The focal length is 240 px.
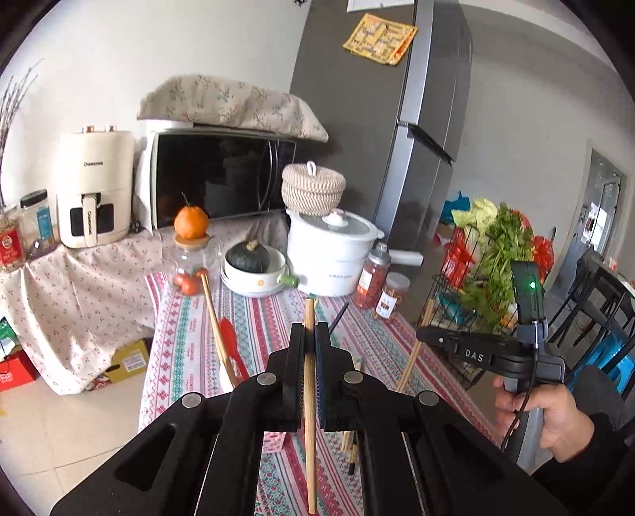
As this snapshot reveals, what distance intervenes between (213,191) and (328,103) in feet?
1.969

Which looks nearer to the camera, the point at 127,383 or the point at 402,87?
the point at 127,383

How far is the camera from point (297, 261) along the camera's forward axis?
0.622 m

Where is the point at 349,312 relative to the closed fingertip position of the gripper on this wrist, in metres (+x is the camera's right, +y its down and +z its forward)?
(0.099, 0.079, 0.474)

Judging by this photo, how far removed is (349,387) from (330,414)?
0.012 meters

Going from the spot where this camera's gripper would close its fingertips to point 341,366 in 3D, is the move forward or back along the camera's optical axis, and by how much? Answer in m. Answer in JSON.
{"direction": "back", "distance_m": 0.043}

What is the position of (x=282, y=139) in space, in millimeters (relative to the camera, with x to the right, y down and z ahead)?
(-90, -407, 696)

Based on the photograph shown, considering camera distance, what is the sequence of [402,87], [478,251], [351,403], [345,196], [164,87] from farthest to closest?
[345,196] → [402,87] → [478,251] → [164,87] → [351,403]

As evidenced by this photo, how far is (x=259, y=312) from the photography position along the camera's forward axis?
0.540 meters

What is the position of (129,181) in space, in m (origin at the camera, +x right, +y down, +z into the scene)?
(-0.491, -0.234, 0.496)

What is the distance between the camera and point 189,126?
46.4cm

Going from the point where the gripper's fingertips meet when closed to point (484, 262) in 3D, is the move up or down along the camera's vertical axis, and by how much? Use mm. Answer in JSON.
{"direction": "up", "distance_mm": 45}

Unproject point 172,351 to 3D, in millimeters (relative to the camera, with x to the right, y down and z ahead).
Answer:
(-256, 155, 382)

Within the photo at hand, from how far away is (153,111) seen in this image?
0.340 metres

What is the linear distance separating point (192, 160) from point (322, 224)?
37.4 centimetres

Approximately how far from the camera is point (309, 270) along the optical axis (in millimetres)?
605

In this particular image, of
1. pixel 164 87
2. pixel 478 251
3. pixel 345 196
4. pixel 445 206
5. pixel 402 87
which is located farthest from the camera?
pixel 445 206

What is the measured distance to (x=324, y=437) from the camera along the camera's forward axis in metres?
0.304

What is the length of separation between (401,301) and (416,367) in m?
0.165

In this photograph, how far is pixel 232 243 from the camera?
31.45 inches

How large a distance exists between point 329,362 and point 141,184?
0.669 meters

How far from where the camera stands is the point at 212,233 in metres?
0.715

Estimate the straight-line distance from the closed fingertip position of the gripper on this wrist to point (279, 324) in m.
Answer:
0.407

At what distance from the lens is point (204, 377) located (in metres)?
0.356

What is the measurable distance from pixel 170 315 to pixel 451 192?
325.4 centimetres

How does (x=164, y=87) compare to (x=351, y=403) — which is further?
(x=164, y=87)

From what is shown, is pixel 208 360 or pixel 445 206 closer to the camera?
pixel 208 360
